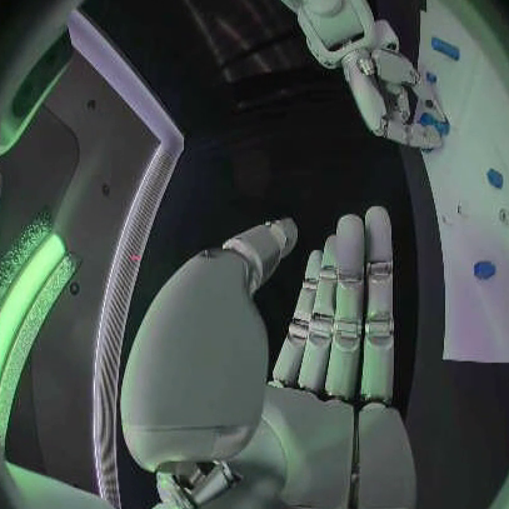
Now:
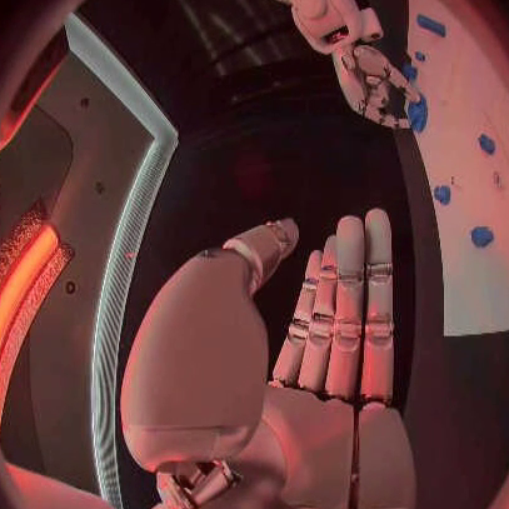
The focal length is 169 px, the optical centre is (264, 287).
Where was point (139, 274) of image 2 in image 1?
[143, 278]
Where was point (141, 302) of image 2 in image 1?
[142, 303]
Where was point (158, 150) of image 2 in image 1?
[163, 154]
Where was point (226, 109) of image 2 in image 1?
[233, 115]
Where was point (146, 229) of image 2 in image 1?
[151, 233]
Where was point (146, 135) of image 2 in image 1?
[153, 139]
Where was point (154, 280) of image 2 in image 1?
[158, 285]
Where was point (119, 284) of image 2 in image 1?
[123, 287]
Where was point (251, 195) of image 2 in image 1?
[257, 205]
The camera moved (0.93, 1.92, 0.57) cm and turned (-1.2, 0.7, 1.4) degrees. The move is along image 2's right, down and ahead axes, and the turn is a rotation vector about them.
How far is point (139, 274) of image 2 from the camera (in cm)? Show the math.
Match in image 1: (143, 278)
Lens distortion: too large to triangulate
Depth by eye ~ 98.3 cm
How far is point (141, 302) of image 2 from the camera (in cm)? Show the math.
Match in image 1: (142, 303)
Lens distortion: too large to triangulate
Depth by eye ~ 90.5 cm
